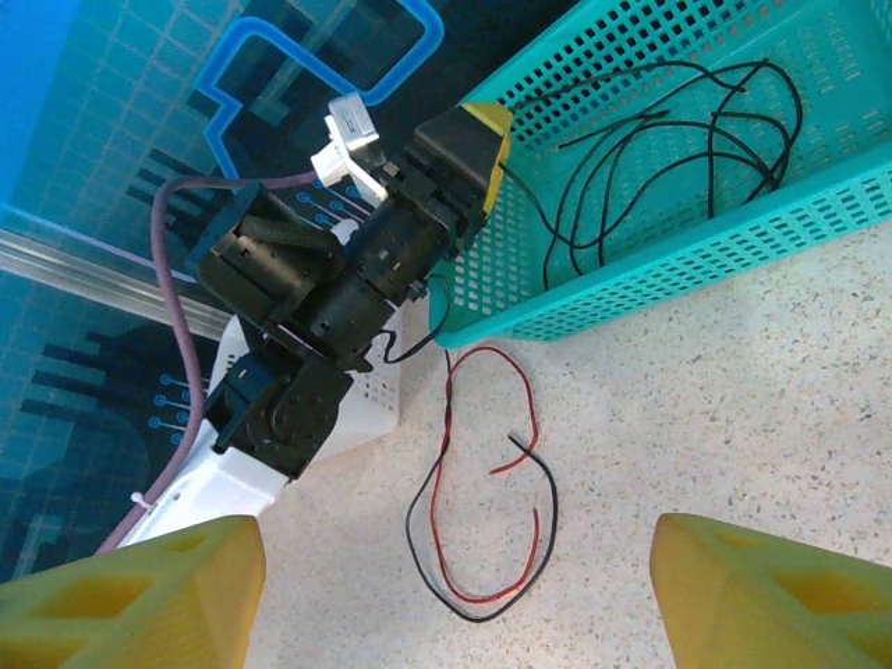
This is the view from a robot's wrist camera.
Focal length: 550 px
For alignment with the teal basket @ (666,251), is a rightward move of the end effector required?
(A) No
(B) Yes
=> B
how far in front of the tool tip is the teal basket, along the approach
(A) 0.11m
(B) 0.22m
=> B
